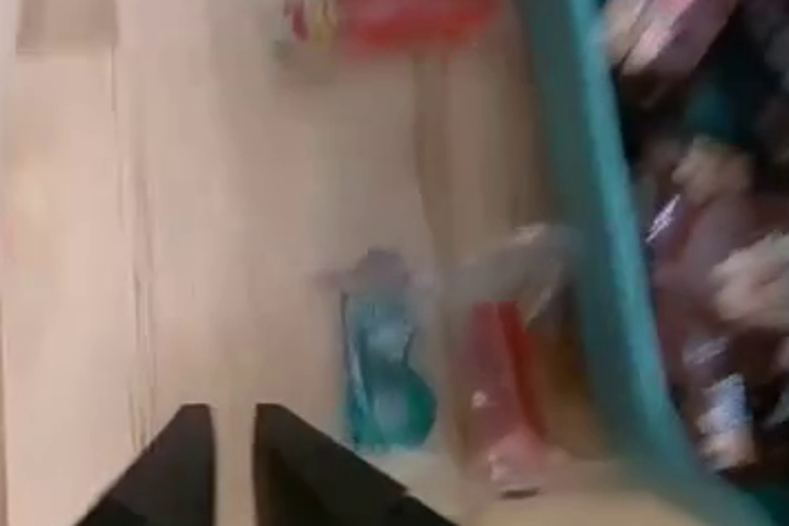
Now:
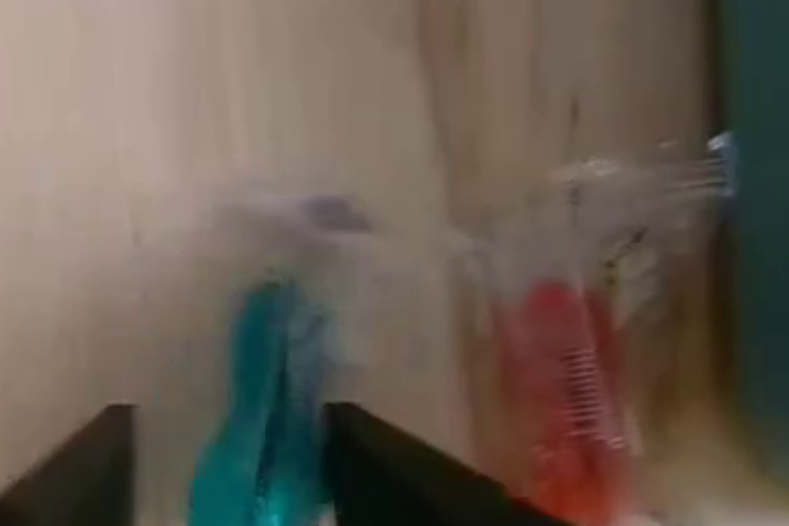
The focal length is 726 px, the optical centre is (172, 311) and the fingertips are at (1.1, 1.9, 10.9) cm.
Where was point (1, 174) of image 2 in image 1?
[176, 250]
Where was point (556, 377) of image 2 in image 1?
[488, 360]
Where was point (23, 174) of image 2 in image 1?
[188, 252]
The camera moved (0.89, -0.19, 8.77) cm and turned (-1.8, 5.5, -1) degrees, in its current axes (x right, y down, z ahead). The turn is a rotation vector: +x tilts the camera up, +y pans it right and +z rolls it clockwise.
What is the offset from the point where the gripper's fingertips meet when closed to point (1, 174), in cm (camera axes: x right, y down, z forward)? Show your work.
In image 1: (176, 250)
Lens distortion: small
Without the rotation = (176, 250) rotated by (1.8, -5.5, 1) degrees = (107, 226)
Disparity in x = 107 - 1 = 106 px
Pixels from centre = 107 - 172 = -65 px
Depth = (focal length * move right - pixels from centre * move ahead) / disparity = (726 * 0.89 - (-65) * 8.77) / 106 = (646.14 - (-570.05)) / 106 = 1216.19 / 106 = 11.5 cm
Right of the camera = (x - centre x) * depth / focal length = (1 - 172) * 11.5 / 726 = -2.7 cm
Down from the camera = (y - centre y) * depth / focal length = (174 - 311) * 11.5 / 726 = -2.2 cm
Offset = (right, down, depth) - fingertips = (-2.7, -2.2, 11.5) - (1.1, 1.9, 10.9) = (-3.8, -4.1, 0.6) cm
Between the fingers? no
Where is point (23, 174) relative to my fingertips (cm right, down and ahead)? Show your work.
In image 1: (188, 252)
Lens distortion: small
Without the rotation = (188, 252) rotated by (1.8, -5.5, 1) degrees = (119, 228)
Disparity in x = 119 - 23 = 96 px
Pixels from centre = 119 - 172 = -53 px
Depth = (focal length * move right - pixels from centre * move ahead) / disparity = (726 * 0.89 - (-53) * 8.77) / 96 = (646.14 - (-464.81)) / 96 = 1110.95 / 96 = 11.6 cm
Right of the camera = (x - centre x) * depth / focal length = (23 - 172) * 11.6 / 726 = -2.4 cm
Down from the camera = (y - centre y) * depth / focal length = (174 - 311) * 11.6 / 726 = -2.2 cm
Offset = (right, down, depth) - fingertips = (-2.4, -2.2, 11.6) - (1.1, 1.9, 10.9) = (-3.5, -4.1, 0.7) cm
Between the fingers? no
